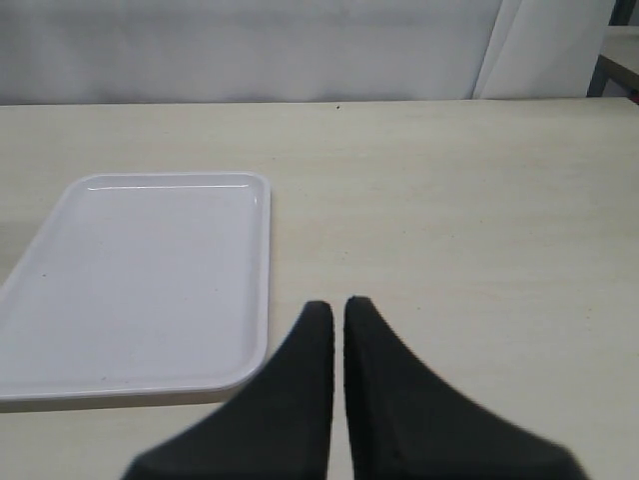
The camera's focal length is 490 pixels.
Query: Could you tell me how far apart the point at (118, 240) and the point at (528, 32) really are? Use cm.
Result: I'd say 57.7 cm.
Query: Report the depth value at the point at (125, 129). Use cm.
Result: The camera is 61.4 cm from the point at (125, 129).
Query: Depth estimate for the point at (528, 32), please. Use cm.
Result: Roughly 66.4 cm.
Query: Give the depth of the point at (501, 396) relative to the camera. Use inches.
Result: It's roughly 12.4 in from the lens.
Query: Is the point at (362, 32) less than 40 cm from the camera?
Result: no
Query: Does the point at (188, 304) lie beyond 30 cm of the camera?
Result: yes
